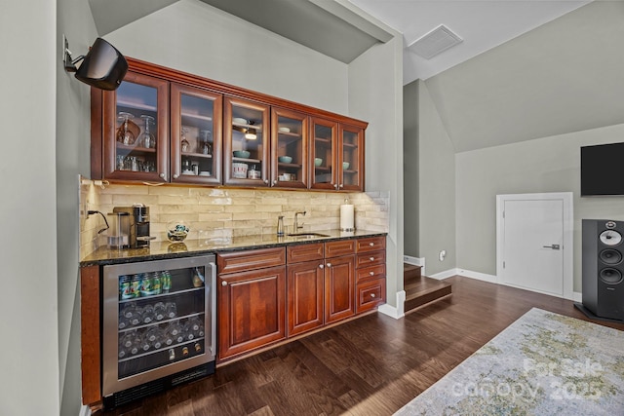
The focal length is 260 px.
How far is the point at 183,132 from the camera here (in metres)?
2.14

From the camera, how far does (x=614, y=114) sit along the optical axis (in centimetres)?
313

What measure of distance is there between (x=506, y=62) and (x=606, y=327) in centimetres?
322

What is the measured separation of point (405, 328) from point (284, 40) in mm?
3535

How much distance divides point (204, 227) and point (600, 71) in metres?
4.63

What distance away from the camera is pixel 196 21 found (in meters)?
2.52

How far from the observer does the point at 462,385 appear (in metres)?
1.85

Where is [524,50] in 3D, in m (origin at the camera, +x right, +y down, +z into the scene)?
(2.55, -1.90, 3.11)

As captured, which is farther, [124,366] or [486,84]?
[486,84]

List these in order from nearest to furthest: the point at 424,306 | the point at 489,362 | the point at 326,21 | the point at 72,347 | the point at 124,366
the point at 72,347, the point at 124,366, the point at 489,362, the point at 326,21, the point at 424,306

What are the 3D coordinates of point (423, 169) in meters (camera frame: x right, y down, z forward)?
(1.82, -0.64, 4.22)

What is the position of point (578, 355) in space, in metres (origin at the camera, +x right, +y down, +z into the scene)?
(2.30, 1.27, 2.23)

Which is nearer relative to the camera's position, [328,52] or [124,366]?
[124,366]

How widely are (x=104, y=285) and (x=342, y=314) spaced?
209 centimetres

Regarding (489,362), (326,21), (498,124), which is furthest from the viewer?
(498,124)

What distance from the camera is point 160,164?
201 cm

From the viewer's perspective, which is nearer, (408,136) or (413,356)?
(413,356)

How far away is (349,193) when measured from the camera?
3.53 metres

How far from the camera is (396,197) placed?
3.02 m

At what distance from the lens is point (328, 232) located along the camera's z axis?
3.23 metres

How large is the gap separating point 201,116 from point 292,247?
1391 millimetres

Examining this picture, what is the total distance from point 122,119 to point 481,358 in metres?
3.42

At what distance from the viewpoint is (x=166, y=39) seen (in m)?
2.37
